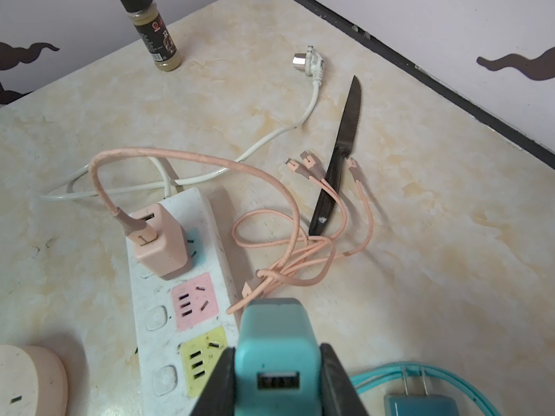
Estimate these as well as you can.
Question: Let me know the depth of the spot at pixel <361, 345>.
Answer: The camera is 214 mm from the spot at pixel <361, 345>.

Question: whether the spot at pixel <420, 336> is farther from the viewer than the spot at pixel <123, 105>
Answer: No.

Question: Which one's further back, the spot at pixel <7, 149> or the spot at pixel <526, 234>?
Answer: The spot at pixel <7, 149> is further away.

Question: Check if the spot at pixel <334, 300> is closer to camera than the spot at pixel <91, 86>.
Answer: Yes.

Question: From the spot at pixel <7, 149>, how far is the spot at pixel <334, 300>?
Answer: Around 469 mm.

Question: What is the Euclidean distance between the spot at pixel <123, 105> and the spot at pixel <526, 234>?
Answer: That's roughly 490 mm.

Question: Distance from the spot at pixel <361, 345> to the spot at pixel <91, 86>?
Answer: About 492 mm, straight-line.

